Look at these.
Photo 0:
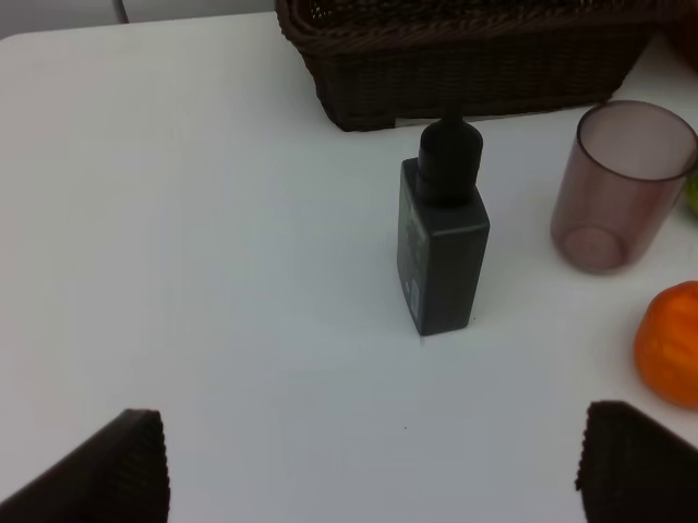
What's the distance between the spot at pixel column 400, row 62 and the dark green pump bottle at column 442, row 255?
19.5 cm.

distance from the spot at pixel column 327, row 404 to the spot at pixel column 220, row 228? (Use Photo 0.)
16.6 cm.

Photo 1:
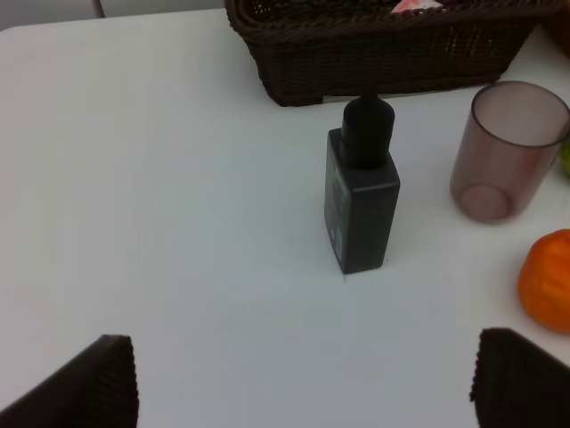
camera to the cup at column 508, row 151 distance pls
37.7 cm.

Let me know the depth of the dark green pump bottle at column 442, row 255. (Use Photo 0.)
36.1 cm.

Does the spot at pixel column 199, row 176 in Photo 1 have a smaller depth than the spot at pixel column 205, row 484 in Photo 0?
No.

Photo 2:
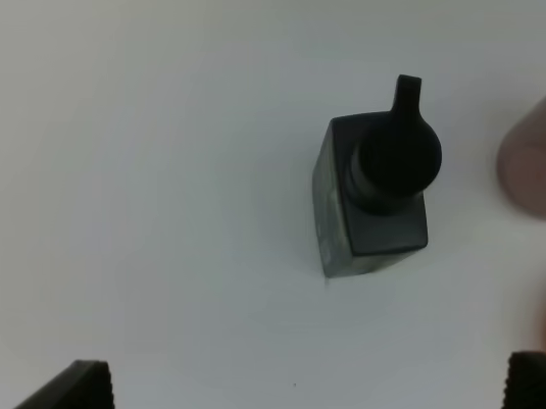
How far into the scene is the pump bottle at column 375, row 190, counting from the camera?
22.9 cm.

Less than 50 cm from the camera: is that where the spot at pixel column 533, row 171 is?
Yes.

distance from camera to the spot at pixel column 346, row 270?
31.3 cm.

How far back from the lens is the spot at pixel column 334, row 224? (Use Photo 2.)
27.9 cm.

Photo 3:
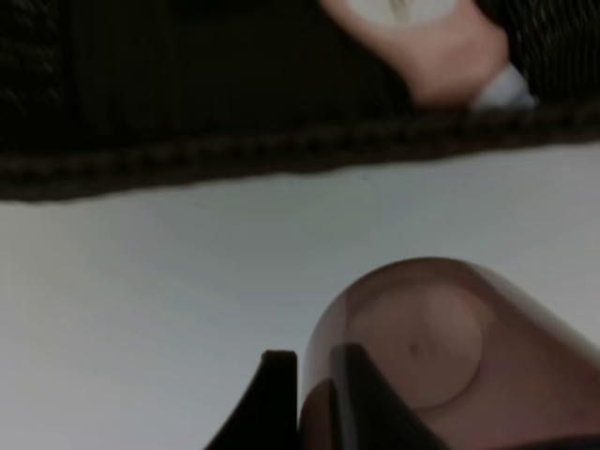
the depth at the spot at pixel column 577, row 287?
29.2 cm.

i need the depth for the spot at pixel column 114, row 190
27.9 cm.

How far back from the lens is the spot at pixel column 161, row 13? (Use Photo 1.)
67.4 cm.

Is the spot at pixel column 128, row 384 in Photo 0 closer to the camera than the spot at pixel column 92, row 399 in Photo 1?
No.

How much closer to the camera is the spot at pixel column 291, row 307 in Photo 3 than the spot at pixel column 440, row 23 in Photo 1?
18.8 cm.

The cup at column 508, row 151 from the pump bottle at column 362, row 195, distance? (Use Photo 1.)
11.2 cm.

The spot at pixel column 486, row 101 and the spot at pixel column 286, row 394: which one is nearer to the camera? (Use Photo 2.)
The spot at pixel column 286, row 394.

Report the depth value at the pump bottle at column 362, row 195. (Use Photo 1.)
35.0 cm.

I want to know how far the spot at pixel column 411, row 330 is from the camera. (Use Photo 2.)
34.9 cm.

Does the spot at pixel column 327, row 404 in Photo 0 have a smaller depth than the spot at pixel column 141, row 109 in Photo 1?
Yes.

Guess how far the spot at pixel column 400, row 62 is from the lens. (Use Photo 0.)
49.2 cm.

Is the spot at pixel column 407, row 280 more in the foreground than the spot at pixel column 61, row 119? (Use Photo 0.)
Yes.

